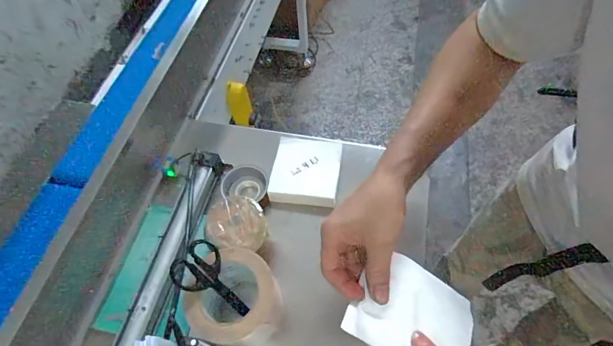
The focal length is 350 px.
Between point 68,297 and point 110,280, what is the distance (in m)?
0.059

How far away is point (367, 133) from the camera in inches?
66.82

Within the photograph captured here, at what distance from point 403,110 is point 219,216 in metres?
1.444

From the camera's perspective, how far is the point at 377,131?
170.6 cm

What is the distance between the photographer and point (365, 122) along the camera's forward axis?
5.699ft

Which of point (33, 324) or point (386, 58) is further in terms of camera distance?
point (386, 58)

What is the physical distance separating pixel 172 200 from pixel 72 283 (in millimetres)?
195

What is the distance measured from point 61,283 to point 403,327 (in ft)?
1.653

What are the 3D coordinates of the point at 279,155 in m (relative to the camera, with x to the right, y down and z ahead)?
(-0.049, -0.030, 0.635)

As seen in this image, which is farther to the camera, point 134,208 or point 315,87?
point 315,87

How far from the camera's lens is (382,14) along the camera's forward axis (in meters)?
2.158

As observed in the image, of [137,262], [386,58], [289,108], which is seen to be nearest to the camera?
[137,262]

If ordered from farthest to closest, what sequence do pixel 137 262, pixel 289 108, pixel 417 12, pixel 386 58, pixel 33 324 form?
pixel 417 12 → pixel 386 58 → pixel 289 108 → pixel 137 262 → pixel 33 324

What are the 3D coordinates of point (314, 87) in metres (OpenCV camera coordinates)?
(0.044, -0.445, 1.843)

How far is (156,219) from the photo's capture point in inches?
24.80

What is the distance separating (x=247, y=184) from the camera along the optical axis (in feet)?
2.144

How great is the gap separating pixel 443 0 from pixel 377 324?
244.7 centimetres

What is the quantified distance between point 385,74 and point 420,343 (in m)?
1.764

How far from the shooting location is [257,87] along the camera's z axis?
173.8 cm

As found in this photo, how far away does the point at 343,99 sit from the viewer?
1807mm

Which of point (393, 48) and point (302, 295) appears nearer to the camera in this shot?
point (302, 295)

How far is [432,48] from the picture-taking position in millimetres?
2054

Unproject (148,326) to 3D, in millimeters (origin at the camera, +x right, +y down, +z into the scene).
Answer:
(-228, 221, 513)
